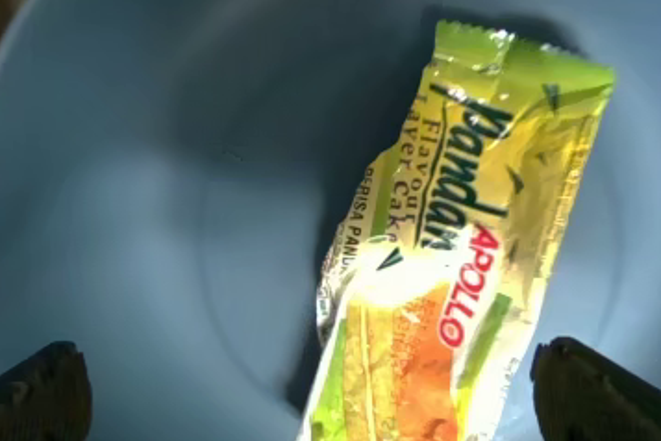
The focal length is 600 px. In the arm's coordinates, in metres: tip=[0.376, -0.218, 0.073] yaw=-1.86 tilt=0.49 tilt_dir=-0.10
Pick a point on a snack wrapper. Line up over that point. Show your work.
Snack wrapper: pixel (447, 236)
Going straight down, the gripper lands at: (324, 300)
Error right in the picture ~ 0.030 m
Error up in the picture ~ 0.017 m
Picture right, in the arm's axes = (cos(yaw), sin(yaw)) = (cos(-1.86), sin(-1.86)) = (-0.285, -0.958)
Picture up, in the arm's axes = (-sin(yaw), cos(yaw)) = (0.958, -0.285)
Move = error right * picture right + error up * picture up = 0.030 * (-0.285, -0.958) + 0.017 * (0.958, -0.285) = (0.008, -0.034) m
Goal = tip + move = (0.376, -0.218) + (0.008, -0.034) = (0.384, -0.252) m
Distance to move = sqrt(0.008**2 + (-0.034)**2) = 0.035 m
Already lined up (within 0.02 m)? 0.035 >= 0.02, so no
